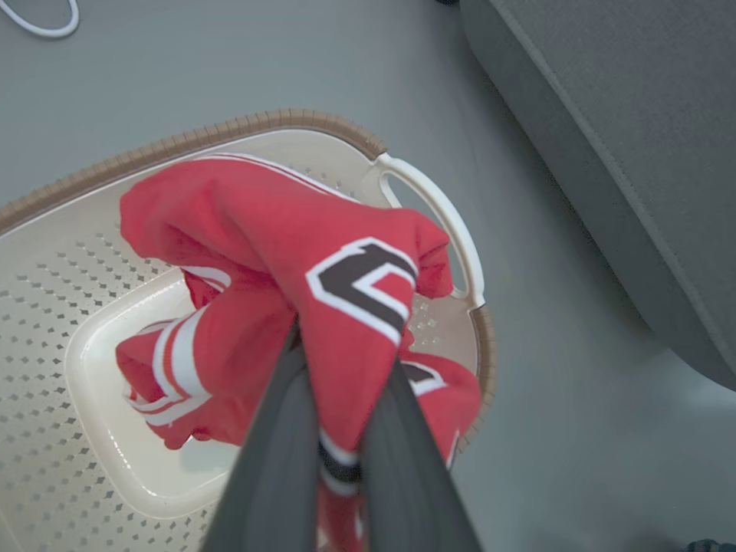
The point at <627, 271> has a depth from the camera of 36.4 centimeters.
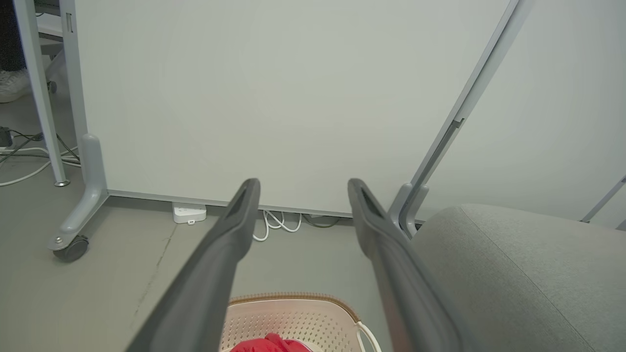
The point at <484, 18> has a depth from the camera of 59.3 centimeters.
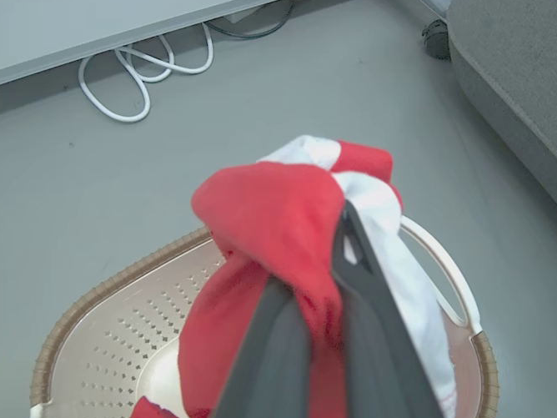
The cream perforated basket near <81, 309> has a depth from the camera of 31.3 centimeters.
